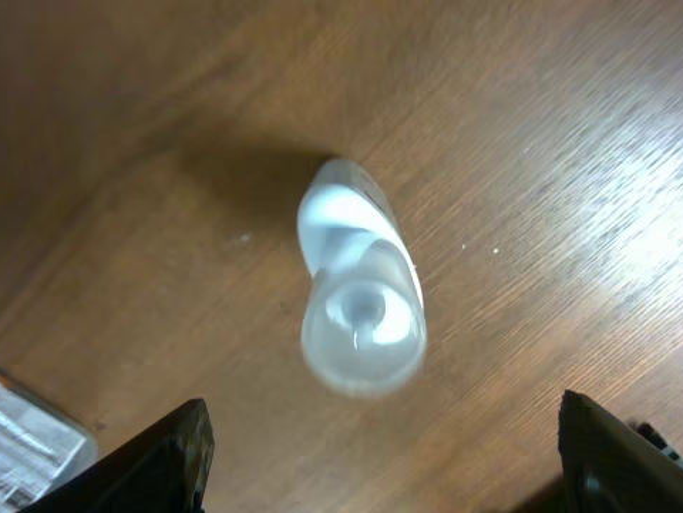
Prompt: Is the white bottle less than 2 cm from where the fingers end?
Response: No.

